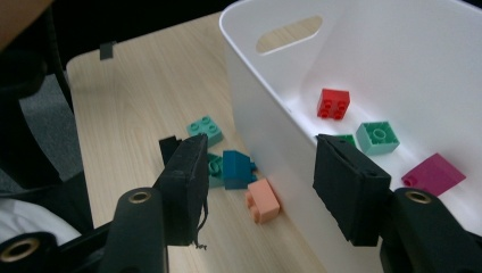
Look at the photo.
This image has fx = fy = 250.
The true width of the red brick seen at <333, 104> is 0.034 m.
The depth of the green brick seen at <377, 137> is 0.277 m.
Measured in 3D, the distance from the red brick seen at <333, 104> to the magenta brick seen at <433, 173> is 0.119 m.
